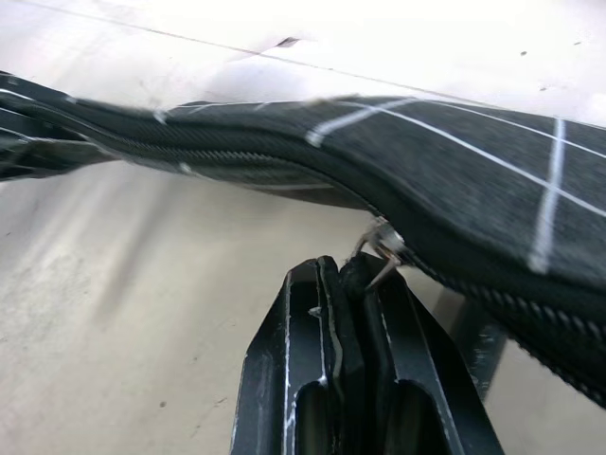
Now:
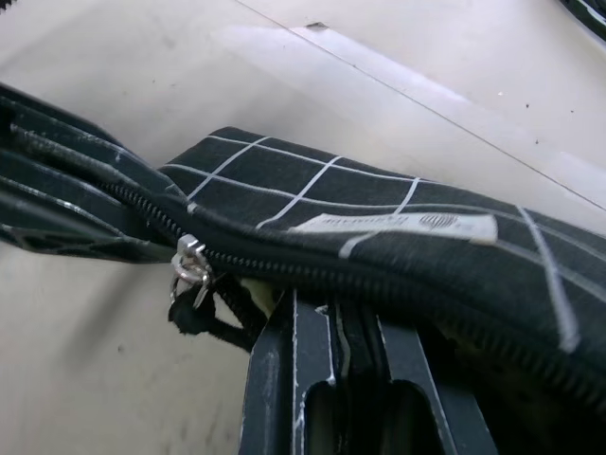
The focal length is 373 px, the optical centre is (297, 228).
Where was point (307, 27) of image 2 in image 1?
[278, 45]
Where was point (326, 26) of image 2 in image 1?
[296, 39]
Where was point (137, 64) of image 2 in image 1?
hidden
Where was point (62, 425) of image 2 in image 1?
out of view
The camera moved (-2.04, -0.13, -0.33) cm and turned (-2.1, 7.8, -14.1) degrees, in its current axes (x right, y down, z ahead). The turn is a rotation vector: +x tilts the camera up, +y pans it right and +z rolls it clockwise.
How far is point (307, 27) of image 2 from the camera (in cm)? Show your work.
Match in image 1: (278, 45)
Lens distortion: small
Without the rotation = (278, 45) rotated by (2.1, -7.8, 14.1) degrees = (275, 21)
Parallax in x = 275 - 307 = -32 px
Pixels from centre = 275 - 297 = -22 px
Depth = (focal length × move right - pixels from centre × move ahead) / parallax = (373 × (-2.04) - (-22) × (-0.33)) / (-32) = (-760.92 - 7.26) / (-32) = -768.18 / (-32) = 24.0 cm
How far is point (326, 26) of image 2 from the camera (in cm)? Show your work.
Match in image 1: (296, 39)
Lens distortion: small
Without the rotation = (296, 39) rotated by (2.1, -7.8, 14.1) degrees = (294, 21)
Parallax in x = 294 - 326 = -32 px
Pixels from centre = 294 - 297 = -3 px
Depth = (focal length × move right - pixels from centre × move ahead) / parallax = (373 × (-2.04) - (-3) × (-0.33)) / (-32) = (-760.92 - 0.99) / (-32) = -761.91 / (-32) = 23.8 cm
